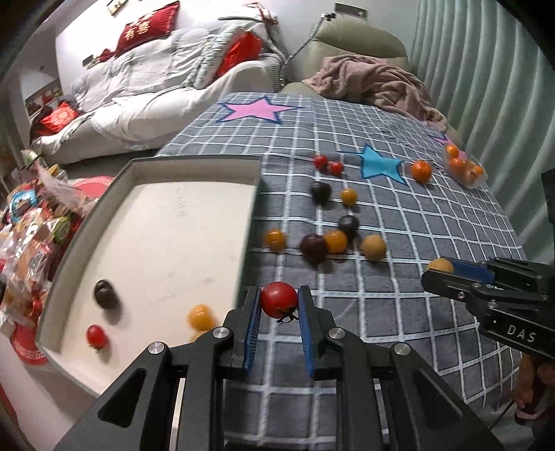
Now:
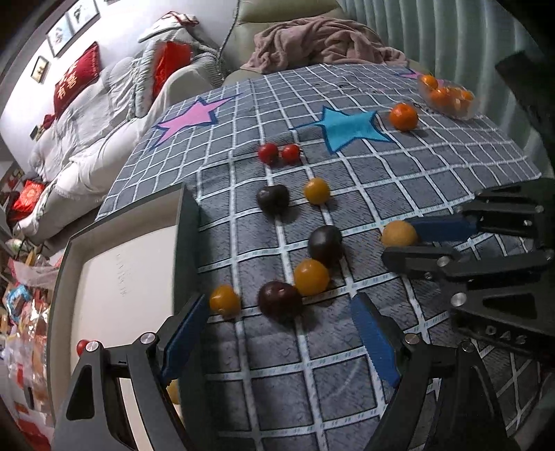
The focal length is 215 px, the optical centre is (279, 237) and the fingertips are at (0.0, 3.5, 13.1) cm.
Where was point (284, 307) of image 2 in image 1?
[316, 253]
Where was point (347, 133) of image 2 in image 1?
[377, 169]
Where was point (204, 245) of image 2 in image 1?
[261, 204]
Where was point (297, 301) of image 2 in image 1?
[324, 253]
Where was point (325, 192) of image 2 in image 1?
[354, 199]
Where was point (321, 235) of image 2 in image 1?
[348, 219]
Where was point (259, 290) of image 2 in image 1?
[303, 238]
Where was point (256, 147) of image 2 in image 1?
[311, 154]
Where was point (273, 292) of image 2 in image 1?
[314, 238]
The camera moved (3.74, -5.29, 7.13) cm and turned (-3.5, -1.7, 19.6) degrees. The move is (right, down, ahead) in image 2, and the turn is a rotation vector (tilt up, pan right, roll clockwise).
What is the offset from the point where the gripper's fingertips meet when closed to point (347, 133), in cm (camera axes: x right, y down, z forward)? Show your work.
Match in image 1: (377, 169)
Lens distortion: too large to triangulate
Depth: about 22.3 cm
Right of the camera: about 8.0 cm
Down from the camera: about -12.2 cm
From the fingertips = (right, down, depth) - fingertips = (8.0, -12.2, 22.3) - (0.0, 3.5, 13.1) = (8.0, -15.7, 9.2) cm
Would the fingertips close on that exact spot? no
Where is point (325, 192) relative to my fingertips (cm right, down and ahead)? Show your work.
Match in image 1: (354, 199)
Lens distortion: too large to triangulate
Depth: about 16.6 cm
Right of the camera: about 3.7 cm
Down from the camera: about -3.6 cm
From the fingertips = (right, down, depth) - fingertips = (3.7, -3.6, 16.6) - (0.0, 3.5, 13.1) = (3.7, -7.1, 3.5) cm
Would the fingertips close on that exact spot? no
